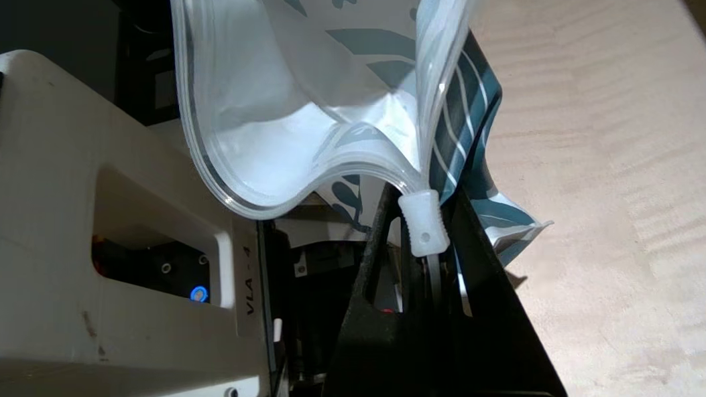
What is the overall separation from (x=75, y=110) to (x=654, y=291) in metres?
0.309

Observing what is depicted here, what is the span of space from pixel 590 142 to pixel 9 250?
28.6 cm

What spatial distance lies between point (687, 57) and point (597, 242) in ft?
0.427

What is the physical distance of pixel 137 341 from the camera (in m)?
0.235

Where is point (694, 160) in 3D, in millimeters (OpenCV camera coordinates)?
(189, -21, 226)

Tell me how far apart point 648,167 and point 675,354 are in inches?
3.92

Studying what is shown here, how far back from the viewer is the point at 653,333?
0.205 m

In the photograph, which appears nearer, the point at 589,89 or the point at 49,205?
the point at 49,205

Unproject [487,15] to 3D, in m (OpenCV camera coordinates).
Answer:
(0.094, -0.129, 0.297)

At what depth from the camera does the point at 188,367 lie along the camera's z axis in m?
0.274

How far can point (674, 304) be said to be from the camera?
0.206 metres

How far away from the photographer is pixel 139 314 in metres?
0.241

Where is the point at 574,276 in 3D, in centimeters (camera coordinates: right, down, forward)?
(11.8, 4.1, 22.5)

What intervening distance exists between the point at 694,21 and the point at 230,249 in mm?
367

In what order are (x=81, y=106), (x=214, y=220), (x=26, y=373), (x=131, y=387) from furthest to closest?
(x=214, y=220)
(x=131, y=387)
(x=81, y=106)
(x=26, y=373)

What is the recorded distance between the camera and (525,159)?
254mm

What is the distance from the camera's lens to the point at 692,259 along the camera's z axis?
0.692ft

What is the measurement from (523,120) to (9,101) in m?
0.261

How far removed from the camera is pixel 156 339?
25.0 centimetres

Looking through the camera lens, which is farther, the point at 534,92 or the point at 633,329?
the point at 534,92

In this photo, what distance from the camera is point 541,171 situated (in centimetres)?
24.9

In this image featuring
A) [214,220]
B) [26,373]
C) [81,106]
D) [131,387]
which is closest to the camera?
[26,373]

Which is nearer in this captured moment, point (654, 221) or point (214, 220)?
point (654, 221)
